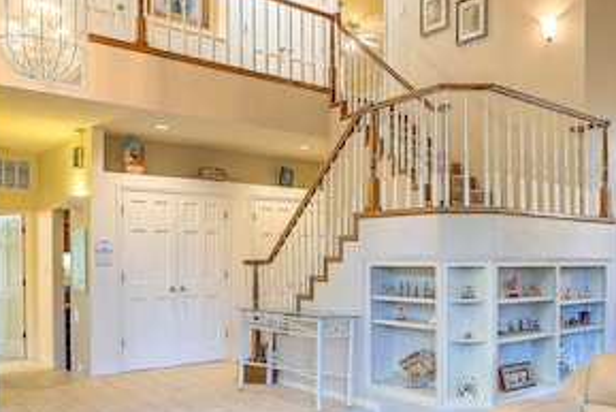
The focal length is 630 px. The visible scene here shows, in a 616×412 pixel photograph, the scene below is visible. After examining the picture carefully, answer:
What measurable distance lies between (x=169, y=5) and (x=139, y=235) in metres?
2.80

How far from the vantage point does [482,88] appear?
4.73m

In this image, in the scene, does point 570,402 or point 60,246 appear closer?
point 570,402

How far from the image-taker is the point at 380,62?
674cm

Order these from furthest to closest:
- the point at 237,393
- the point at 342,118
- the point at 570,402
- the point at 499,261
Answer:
the point at 342,118 → the point at 237,393 → the point at 499,261 → the point at 570,402

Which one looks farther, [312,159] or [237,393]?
[312,159]

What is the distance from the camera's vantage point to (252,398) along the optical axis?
5627mm

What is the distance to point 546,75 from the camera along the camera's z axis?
19.2 feet

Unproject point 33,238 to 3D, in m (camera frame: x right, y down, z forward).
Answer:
(-3.30, 0.45, 8.94)

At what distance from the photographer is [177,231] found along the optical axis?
7.76 metres

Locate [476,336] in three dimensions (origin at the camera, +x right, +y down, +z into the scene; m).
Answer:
(1.28, 0.99, 4.65)

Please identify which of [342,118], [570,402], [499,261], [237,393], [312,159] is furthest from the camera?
[312,159]

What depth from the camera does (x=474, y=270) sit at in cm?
471

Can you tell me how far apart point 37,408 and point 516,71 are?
520cm

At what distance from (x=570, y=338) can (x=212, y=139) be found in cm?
455

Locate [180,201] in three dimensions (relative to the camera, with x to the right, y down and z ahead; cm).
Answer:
(-137, -2, 779)

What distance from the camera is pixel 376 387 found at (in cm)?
506

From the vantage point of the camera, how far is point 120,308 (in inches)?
287

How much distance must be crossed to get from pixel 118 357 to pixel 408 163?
12.7 ft

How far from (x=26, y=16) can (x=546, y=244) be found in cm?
382

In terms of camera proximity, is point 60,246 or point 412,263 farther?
point 60,246

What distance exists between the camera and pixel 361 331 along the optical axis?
5271 mm

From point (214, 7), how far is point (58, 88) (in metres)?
3.15
